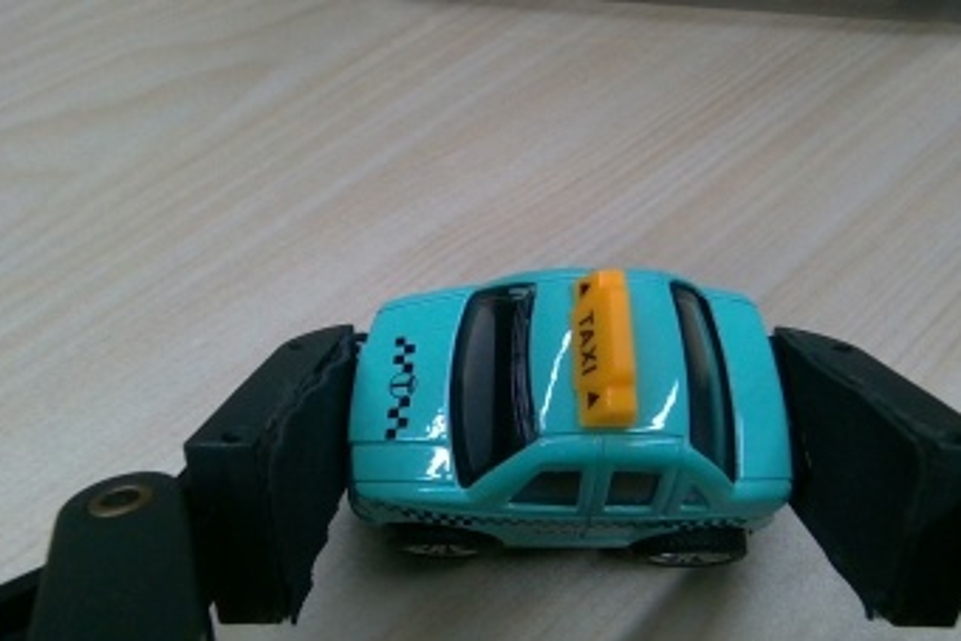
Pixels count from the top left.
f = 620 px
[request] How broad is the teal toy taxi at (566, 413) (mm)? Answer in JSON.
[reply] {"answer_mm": 38}
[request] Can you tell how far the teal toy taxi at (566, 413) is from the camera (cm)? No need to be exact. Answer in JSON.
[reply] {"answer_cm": 7}
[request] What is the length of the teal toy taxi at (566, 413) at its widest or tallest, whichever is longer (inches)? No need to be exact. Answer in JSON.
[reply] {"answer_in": 2}
